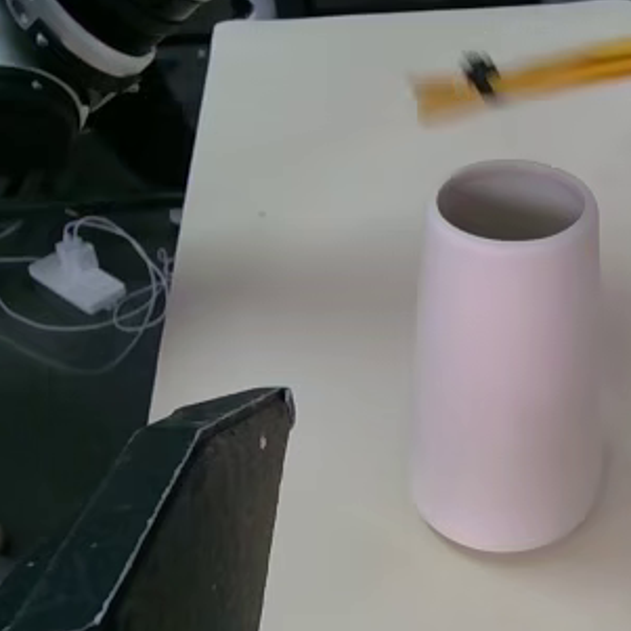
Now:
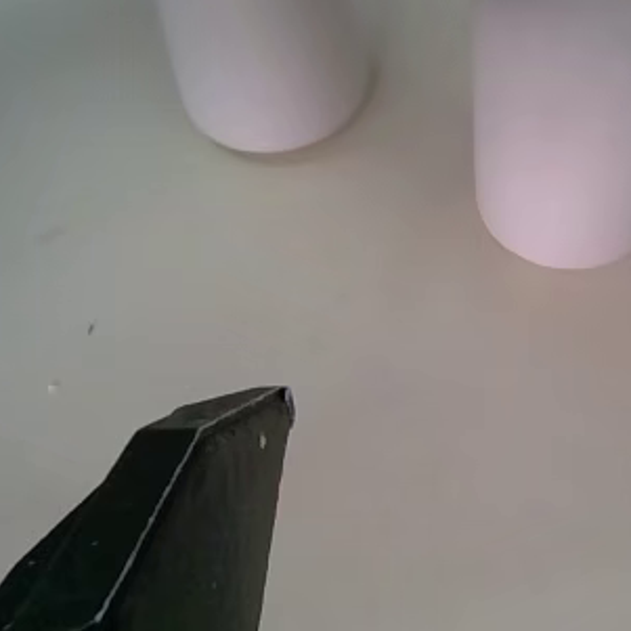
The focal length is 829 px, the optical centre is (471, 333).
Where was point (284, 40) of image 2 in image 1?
[555, 461]
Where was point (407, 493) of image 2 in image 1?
out of view
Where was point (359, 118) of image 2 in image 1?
[601, 529]
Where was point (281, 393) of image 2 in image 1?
on the gripper
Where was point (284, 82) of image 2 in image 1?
[542, 499]
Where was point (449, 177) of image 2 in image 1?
out of view
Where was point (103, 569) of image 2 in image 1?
on the gripper
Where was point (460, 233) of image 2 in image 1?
out of view
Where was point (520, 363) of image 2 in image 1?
out of view
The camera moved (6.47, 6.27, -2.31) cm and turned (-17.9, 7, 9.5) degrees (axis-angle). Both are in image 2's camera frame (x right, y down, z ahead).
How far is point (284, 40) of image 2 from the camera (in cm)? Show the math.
Same point in image 1: (555, 461)
Lens distortion: small
With the camera's turn undone = (555, 461) rotated by (17.9, -7, -9.5) degrees = (451, 194)
Parallax in x = 451 − 284 = 167 px
Pixels from centre = 451 − 471 = -20 px
Depth = (focal length × move right − pixels from centre × move ahead) ÷ parallax = (829 × 6.47 − (-20) × (-2.31)) ÷ 167 = (5363.63 − 46.2) ÷ 167 = 5317.43 ÷ 167 = 31.8 cm
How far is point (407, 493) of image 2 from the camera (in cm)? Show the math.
Same point in image 1: out of view, so can't triangulate
Depth by eye ≈ 27.7 cm
